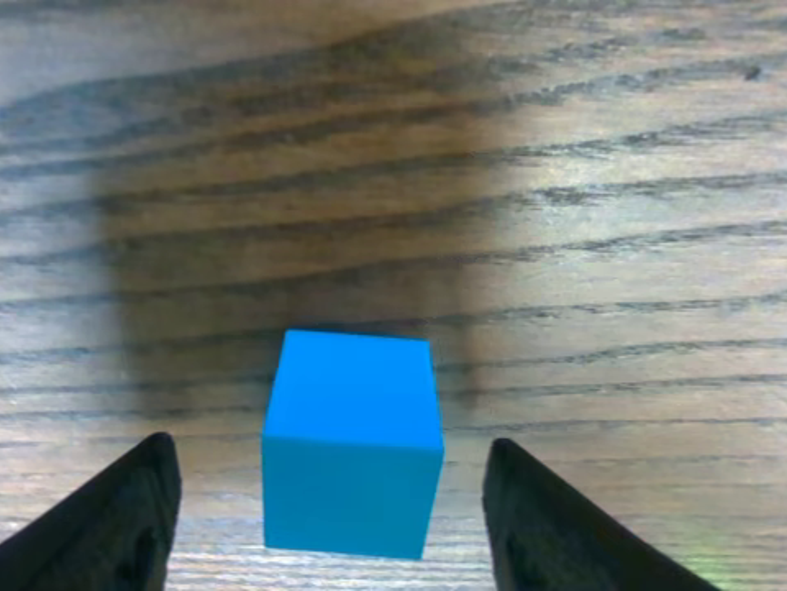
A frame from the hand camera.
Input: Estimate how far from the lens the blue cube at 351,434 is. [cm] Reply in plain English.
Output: The distance between the lens and the blue cube at 351,434 is 7.4 centimeters.
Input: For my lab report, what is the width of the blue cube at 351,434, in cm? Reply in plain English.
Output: The blue cube at 351,434 measures 2.5 centimeters across.
